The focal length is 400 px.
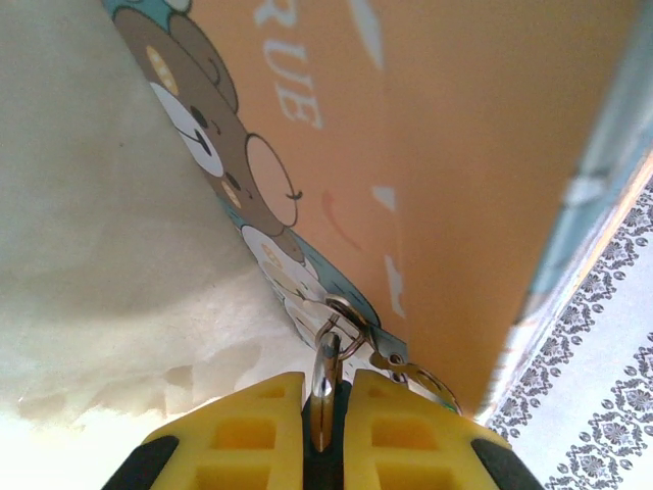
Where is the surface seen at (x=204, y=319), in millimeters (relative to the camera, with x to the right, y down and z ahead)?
(-33, 20, 116)

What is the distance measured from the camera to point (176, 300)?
0.105m

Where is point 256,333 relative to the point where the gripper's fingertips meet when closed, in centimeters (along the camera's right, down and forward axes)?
(-2.3, -0.5, 4.6)

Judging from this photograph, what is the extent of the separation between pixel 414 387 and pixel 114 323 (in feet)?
0.231

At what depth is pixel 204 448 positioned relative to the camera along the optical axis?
0.200 feet

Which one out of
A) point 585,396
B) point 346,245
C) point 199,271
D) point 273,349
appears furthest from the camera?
point 585,396

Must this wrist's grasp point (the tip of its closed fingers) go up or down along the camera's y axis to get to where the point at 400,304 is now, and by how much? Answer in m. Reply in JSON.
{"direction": "up", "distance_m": 0.025}

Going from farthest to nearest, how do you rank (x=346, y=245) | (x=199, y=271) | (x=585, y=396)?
(x=585, y=396)
(x=199, y=271)
(x=346, y=245)

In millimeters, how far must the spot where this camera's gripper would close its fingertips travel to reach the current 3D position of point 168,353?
47

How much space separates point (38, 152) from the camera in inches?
2.60

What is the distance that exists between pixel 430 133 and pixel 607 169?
15 millimetres

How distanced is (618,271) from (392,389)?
27.36 inches

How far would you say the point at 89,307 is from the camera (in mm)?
87

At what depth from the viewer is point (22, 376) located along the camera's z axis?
0.274ft

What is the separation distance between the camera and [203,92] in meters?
0.061

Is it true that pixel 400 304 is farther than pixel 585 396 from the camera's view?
No

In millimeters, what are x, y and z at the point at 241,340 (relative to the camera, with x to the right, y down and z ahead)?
(-26, 31, 135)

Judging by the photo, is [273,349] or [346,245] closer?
[346,245]

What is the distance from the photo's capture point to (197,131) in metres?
0.074

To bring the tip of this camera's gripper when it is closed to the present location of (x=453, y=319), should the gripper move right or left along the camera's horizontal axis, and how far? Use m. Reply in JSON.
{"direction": "right", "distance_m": 0.018}

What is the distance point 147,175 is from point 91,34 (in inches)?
1.06

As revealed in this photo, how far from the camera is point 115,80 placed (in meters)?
0.069

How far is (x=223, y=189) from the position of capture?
0.286 feet

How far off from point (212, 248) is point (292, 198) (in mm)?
47

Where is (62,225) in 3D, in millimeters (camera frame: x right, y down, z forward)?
(-48, -4, 75)

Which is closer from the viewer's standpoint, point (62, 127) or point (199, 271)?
point (62, 127)
